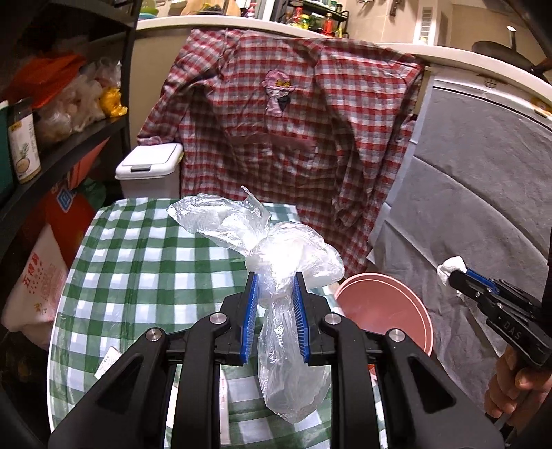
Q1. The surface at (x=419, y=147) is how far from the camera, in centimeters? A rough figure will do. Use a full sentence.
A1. From the viewpoint of this photo, the surface at (x=419, y=147) is 41 cm away.

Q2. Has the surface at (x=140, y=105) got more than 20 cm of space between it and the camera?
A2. yep

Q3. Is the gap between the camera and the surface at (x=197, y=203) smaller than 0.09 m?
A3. nope

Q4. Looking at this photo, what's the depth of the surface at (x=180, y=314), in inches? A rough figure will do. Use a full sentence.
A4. The depth of the surface at (x=180, y=314) is 10 in.

